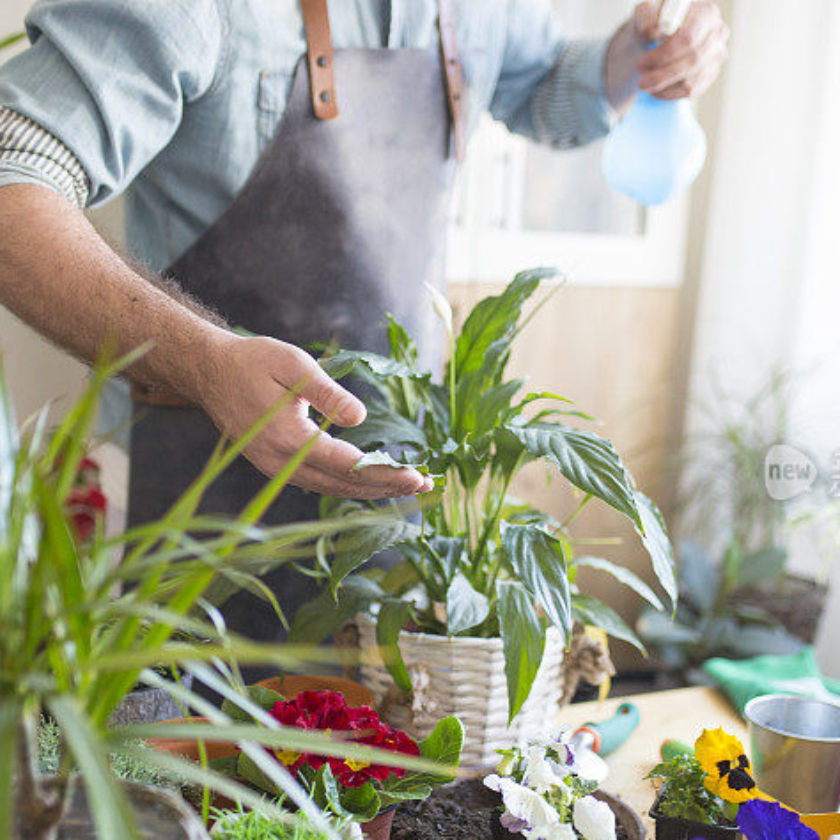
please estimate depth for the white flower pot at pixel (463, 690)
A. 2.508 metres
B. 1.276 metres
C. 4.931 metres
B
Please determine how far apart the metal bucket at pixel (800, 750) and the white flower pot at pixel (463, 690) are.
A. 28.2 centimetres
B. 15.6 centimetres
A
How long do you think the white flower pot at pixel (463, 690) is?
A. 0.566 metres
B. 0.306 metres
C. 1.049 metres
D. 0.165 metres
D
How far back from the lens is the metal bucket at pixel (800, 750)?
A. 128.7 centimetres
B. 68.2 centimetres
A
